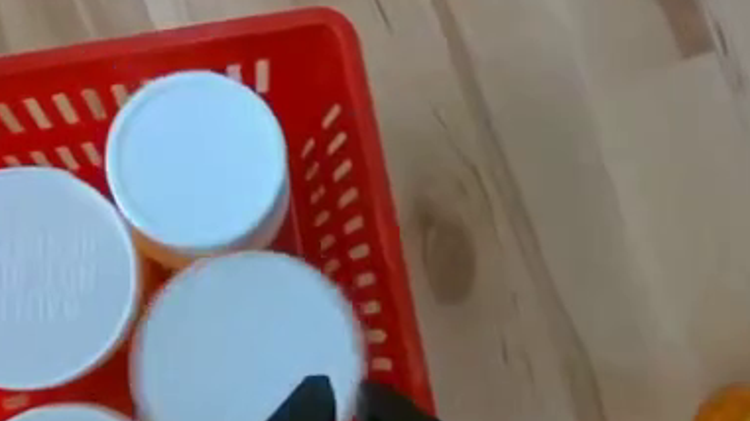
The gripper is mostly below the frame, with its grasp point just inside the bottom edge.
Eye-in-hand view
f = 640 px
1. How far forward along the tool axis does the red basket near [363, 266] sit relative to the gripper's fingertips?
Around 5.2 centimeters forward.
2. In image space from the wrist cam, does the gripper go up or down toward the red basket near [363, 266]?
It's up.
